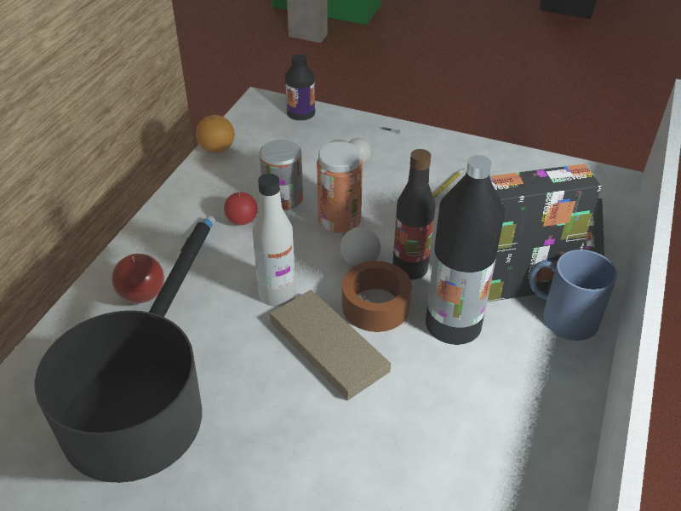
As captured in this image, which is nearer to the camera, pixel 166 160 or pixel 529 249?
pixel 529 249

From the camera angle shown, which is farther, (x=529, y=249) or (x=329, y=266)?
(x=329, y=266)

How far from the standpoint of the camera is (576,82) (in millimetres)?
2986

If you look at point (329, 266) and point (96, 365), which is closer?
point (96, 365)

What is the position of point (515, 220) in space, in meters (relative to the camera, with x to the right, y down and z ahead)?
(0.254, -0.051, 1.107)

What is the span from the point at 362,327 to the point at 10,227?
0.654 m

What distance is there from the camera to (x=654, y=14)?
3404 millimetres

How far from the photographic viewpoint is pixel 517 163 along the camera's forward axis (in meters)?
1.490

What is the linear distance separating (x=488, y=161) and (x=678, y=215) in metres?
1.676

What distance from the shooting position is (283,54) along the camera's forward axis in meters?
3.135

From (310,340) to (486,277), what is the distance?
27.5 cm

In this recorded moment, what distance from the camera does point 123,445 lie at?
93.1 cm

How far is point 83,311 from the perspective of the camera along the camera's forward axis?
120.5 centimetres

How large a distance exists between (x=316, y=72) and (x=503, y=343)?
2084mm

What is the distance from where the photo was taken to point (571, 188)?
109.2 cm

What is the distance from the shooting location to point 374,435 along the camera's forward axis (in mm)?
1042

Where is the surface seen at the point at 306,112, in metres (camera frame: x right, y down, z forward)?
(-0.072, -0.297, 1.585)

